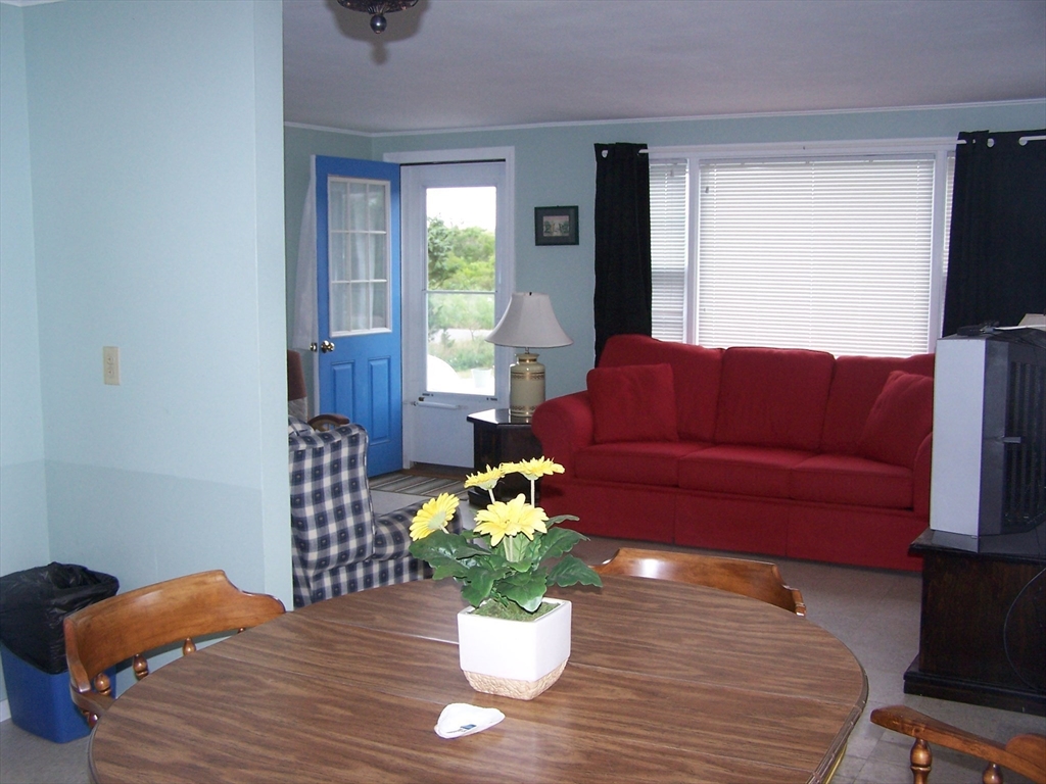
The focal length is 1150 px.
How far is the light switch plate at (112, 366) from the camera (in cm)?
345.1
